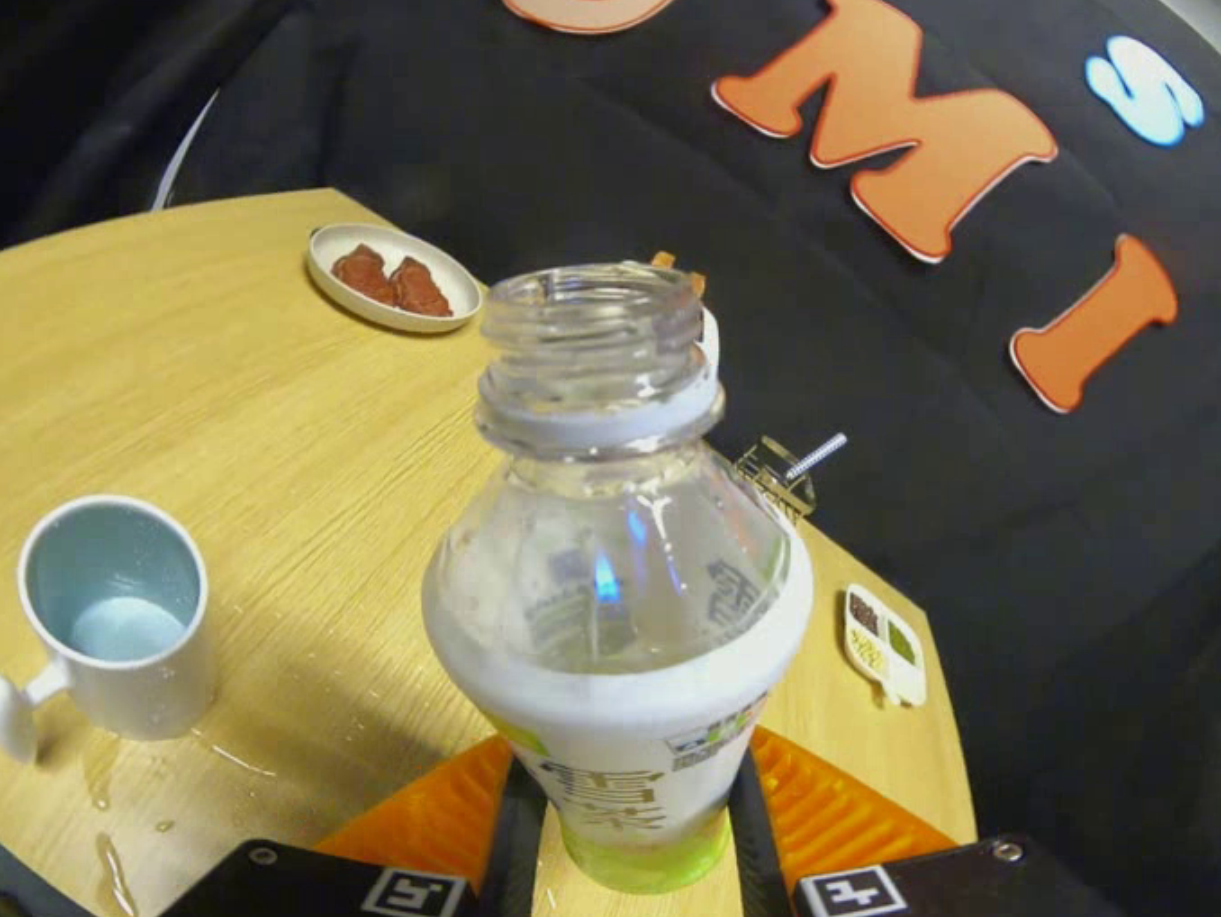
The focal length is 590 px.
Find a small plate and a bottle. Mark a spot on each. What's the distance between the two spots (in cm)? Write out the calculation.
Small plate: at (339, 238), depth ≈ 56.2 cm
Bottle: at (618, 581), depth ≈ 7.4 cm
Difference across the image ≈ 48.8 cm
Depth difference = 56.2 − 7.4 = 48.8 cm
Straight-line distance = √(difference across the image² + depth difference²) = √(48.8² + 48.8²) = 69.0 cm
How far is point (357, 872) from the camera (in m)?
0.066
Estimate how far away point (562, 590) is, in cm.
7.5
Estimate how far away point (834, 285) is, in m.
0.611
